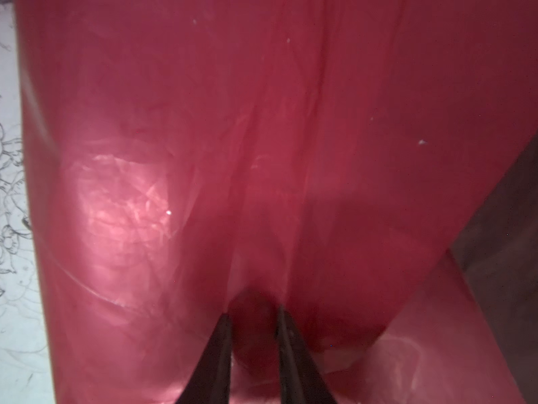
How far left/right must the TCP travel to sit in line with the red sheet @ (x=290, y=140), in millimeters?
right by 16 millimetres
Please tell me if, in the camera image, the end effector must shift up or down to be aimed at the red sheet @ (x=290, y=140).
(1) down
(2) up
2
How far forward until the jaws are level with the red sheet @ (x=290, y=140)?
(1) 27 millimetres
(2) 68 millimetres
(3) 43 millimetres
1
